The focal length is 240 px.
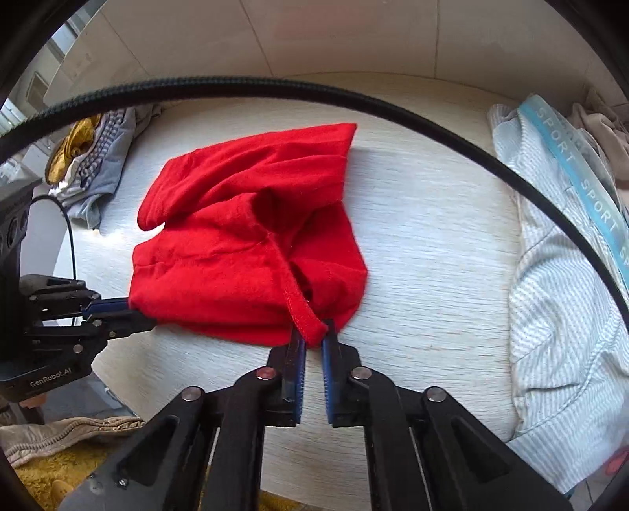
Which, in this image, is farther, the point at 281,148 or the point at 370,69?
the point at 370,69

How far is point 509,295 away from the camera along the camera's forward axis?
0.101 meters

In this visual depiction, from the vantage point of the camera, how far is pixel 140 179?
21.6 cm

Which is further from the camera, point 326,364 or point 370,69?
point 370,69

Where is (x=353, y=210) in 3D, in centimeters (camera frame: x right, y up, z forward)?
(2.4, 3.3, 13.9)

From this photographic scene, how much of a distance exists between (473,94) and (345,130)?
153mm

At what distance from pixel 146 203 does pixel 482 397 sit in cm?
26.5

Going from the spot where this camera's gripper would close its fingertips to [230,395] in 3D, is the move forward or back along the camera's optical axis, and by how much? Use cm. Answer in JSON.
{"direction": "back", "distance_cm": 6.6}

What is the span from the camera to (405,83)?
0.169 metres

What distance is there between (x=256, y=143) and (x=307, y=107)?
7.1 centimetres

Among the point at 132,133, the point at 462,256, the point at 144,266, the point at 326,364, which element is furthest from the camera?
the point at 132,133

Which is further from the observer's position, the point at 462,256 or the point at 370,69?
the point at 370,69

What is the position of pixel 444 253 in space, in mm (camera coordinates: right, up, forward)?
(72, 7, 118)

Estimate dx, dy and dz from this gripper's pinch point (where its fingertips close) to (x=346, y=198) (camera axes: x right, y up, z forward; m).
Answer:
(0.019, 0.078, 0.013)

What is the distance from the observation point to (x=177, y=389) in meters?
0.137

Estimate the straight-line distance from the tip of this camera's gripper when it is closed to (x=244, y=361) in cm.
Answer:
4.6

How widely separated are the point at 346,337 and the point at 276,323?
0.037m

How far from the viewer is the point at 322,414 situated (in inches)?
4.45

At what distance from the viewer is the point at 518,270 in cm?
10.1

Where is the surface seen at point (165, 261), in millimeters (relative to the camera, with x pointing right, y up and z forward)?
(-99, 3, 141)

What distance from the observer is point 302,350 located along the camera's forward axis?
0.306 ft

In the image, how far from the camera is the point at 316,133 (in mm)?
141

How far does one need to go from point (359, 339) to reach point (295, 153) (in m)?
0.112

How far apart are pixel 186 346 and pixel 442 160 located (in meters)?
0.212

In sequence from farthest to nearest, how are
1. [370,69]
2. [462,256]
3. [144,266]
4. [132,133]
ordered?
[132,133] > [370,69] > [144,266] > [462,256]

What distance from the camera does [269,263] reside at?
0.404ft

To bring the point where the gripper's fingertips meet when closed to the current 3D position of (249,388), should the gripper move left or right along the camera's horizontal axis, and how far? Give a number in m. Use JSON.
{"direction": "left", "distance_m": 0.021}
